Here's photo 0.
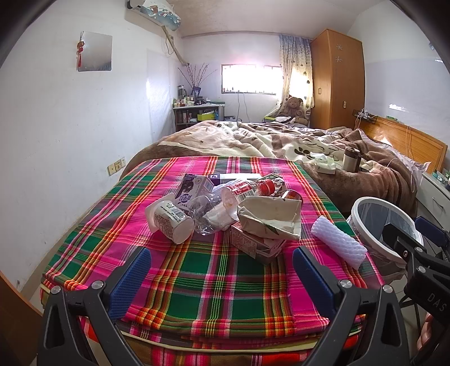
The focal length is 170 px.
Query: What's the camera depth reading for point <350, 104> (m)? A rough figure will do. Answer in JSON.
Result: {"answer_m": 1.49}
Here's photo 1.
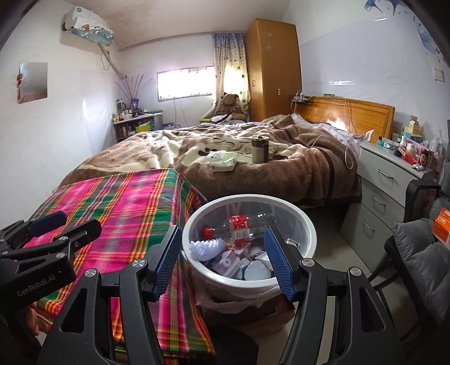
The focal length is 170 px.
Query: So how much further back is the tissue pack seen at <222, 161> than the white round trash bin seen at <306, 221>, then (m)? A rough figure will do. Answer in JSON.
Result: {"answer_m": 0.41}
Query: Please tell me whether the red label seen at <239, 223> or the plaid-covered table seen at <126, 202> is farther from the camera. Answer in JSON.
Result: {"answer": "plaid-covered table"}
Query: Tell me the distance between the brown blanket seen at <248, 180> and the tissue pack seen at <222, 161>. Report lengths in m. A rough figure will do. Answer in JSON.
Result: {"answer_m": 0.13}
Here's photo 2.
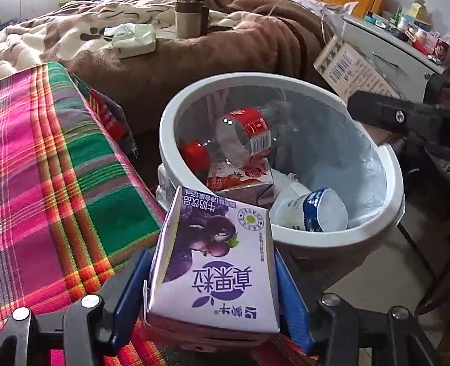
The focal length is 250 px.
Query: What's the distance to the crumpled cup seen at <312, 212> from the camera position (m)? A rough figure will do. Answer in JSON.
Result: {"answer_m": 0.20}
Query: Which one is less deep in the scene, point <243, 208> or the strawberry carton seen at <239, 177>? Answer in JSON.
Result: {"answer": "point <243, 208>"}
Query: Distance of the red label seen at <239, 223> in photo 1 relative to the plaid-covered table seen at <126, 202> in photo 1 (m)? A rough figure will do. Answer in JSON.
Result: {"answer_m": 0.28}
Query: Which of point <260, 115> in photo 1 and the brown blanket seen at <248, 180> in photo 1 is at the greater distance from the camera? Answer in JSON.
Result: {"answer": "point <260, 115> in photo 1"}
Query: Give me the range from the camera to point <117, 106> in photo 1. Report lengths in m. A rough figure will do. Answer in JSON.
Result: {"answer_m": 2.20}
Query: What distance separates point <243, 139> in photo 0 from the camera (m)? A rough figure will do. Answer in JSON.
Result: {"answer_m": 1.02}
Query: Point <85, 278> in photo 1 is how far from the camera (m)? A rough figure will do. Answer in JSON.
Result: {"answer_m": 0.06}
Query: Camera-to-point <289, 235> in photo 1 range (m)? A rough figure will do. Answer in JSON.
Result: {"answer_m": 0.34}
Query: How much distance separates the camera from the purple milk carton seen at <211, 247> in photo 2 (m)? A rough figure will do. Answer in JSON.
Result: {"answer_m": 0.10}
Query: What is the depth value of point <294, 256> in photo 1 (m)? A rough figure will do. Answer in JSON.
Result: {"answer_m": 0.08}
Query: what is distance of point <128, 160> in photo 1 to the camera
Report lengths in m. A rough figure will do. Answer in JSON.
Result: {"answer_m": 0.88}
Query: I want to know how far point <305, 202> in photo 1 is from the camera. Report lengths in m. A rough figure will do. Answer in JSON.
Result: {"answer_m": 0.73}
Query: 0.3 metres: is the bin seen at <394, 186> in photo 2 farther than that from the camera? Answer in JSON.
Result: {"answer": false}
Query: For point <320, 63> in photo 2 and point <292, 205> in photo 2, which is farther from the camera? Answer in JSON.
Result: {"answer": "point <292, 205> in photo 2"}
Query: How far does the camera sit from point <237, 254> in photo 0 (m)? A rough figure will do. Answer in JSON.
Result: {"answer_m": 0.24}
